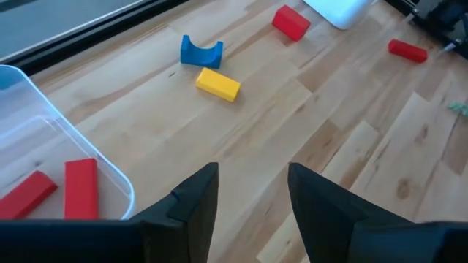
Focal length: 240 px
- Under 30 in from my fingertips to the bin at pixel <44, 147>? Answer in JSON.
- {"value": true}
